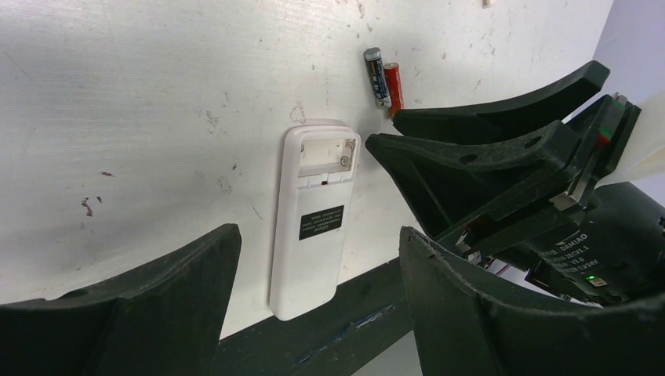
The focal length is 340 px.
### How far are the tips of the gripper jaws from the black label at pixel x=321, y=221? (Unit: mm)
71 millimetres

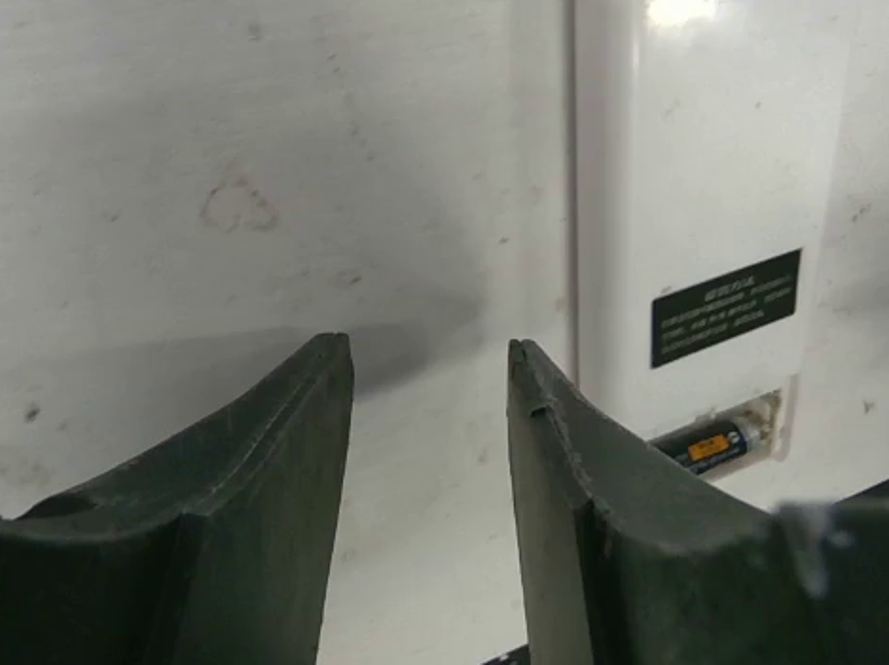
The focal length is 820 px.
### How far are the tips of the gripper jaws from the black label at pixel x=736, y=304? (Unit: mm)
66 millimetres

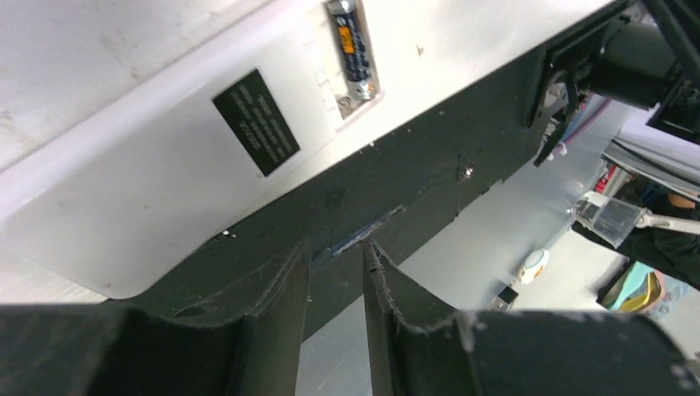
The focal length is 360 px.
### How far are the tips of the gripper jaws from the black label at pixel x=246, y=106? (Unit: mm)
66 millimetres

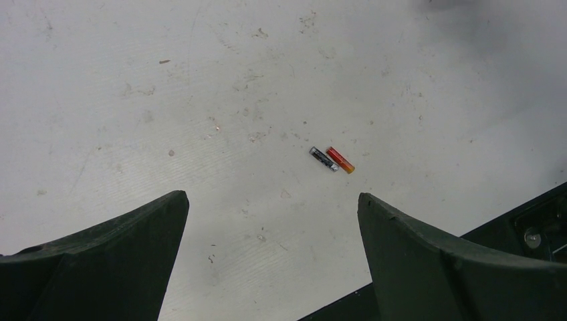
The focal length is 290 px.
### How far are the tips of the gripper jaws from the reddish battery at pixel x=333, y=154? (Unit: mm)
231 millimetres

